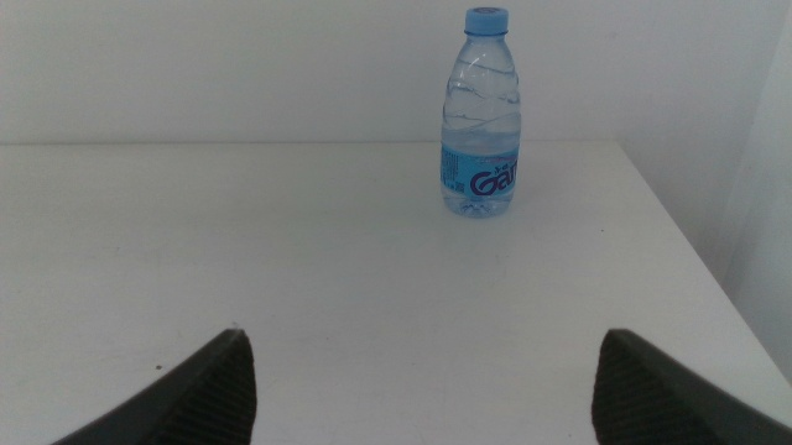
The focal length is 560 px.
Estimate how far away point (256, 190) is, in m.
0.532
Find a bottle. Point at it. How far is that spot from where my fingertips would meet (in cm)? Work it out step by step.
Where the fingertips would meet: at (422, 376), depth ≈ 11.9 cm
Bottle: at (483, 94), depth ≈ 43.2 cm
Forward = object depth - fingertip depth = 43.2 - 11.9 = 31.3 cm
Right of the fingertips ≈ 6.6 cm
Down from the fingertips ≈ -13.3 cm
Straight-line distance = √(forward² + right² + down²) = √(31.3² + 6.6² + (-13.3)²) = 34.6 cm
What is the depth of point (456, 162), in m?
0.452
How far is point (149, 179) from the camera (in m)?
0.556
